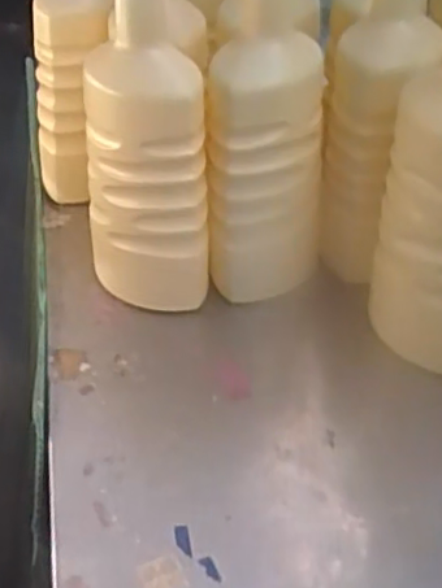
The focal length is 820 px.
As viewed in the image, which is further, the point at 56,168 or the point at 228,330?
the point at 56,168

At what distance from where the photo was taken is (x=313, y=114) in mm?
536

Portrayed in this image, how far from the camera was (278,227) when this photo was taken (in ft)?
1.88

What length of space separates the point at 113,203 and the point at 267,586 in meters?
0.26

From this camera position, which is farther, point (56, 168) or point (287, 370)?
point (56, 168)

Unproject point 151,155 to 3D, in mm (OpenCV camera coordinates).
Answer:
(-44, -88, 512)

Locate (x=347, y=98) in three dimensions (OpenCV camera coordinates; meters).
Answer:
(0.087, -0.134, 0.561)

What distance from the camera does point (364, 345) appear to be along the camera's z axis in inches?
22.11

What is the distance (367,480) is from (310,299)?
15.9cm

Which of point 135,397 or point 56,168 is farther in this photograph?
point 56,168

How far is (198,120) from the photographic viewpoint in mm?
497

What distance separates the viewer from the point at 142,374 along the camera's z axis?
551 millimetres

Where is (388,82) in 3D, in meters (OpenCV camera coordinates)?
(0.104, -0.133, 0.515)

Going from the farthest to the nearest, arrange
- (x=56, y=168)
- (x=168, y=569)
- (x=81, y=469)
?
(x=56, y=168)
(x=81, y=469)
(x=168, y=569)

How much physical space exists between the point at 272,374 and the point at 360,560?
0.14 meters

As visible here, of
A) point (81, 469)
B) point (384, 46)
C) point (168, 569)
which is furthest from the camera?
point (384, 46)

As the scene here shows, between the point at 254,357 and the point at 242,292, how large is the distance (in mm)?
63

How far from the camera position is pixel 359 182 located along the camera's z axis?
1.882 feet

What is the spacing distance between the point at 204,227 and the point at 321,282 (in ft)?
0.39

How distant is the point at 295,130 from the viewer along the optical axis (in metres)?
0.53

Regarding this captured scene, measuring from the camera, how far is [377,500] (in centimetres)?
47.6

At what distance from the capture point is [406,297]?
52.6cm
